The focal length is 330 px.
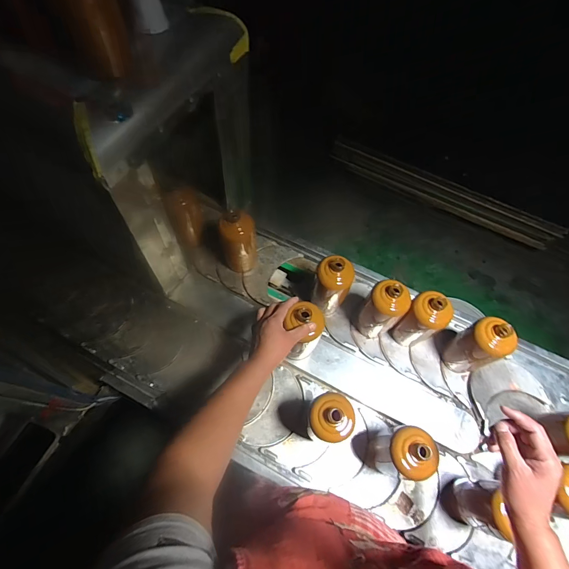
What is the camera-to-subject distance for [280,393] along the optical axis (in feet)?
2.376

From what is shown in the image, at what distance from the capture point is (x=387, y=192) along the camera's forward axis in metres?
1.828

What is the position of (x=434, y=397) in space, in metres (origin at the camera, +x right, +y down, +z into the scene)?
(0.339, 0.257, 0.744)

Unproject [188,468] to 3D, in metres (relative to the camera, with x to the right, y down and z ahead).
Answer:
(-0.111, 0.213, 0.381)

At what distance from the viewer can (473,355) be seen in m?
0.748

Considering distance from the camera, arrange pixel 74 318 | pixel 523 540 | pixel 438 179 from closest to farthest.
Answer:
pixel 523 540 → pixel 74 318 → pixel 438 179

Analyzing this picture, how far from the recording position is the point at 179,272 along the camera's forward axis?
0.793m

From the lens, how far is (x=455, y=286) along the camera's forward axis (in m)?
1.707

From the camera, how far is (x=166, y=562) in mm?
216

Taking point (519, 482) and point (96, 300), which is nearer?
point (519, 482)

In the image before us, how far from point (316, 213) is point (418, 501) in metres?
1.499

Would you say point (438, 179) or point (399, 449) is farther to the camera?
point (438, 179)

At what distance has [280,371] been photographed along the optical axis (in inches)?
29.18

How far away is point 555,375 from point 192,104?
0.990 meters

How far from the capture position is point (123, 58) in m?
0.466

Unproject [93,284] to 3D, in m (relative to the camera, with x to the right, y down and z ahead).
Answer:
(-0.477, -0.001, 0.822)

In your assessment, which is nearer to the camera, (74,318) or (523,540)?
(523,540)

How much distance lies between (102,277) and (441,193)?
5.567 ft

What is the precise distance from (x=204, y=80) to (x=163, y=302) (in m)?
0.485

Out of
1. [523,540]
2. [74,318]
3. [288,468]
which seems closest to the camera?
[523,540]

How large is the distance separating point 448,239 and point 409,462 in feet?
4.926

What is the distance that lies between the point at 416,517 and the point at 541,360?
1.582ft

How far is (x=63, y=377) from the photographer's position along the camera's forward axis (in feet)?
2.409
